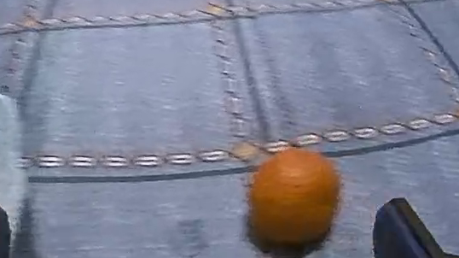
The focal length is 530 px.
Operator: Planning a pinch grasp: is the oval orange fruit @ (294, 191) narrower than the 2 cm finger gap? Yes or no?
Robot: No
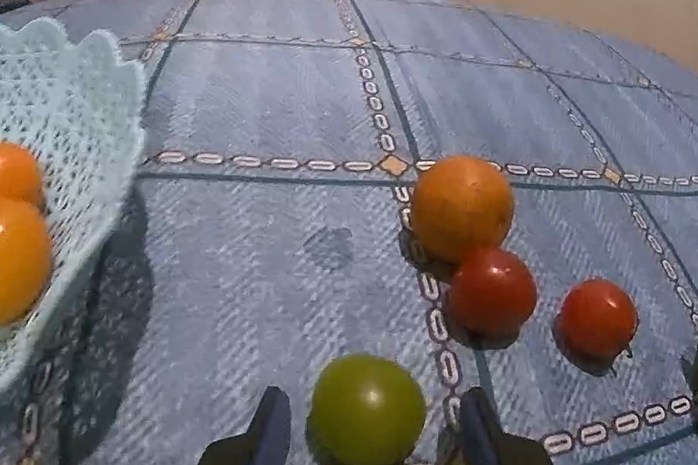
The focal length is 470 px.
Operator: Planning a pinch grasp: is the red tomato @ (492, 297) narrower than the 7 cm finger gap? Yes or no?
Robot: Yes
